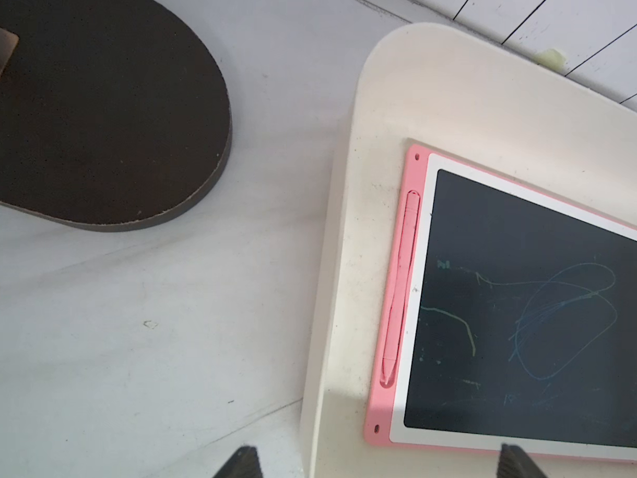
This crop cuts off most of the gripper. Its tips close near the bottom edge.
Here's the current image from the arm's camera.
**Question:** Is the storage box at (450, 84) further left than the gripper is? Return JSON.
**Answer:** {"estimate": false}

**Question:** What lateral correction lines the TCP up with the writing tablet at (531, 316)? Give it in inches. Return JSON. Positive means right.
**Answer:** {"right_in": 4.7}

**Question:** To point my fingers straight at the storage box at (450, 84), up or down in my image? Return JSON.
**Answer:** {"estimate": "up"}

**Question:** How far is it, along the gripper's heading, from the fingertips to the writing tablet at (531, 316)? Give it in inches. Return JSON.
**Answer:** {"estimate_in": 5.9}

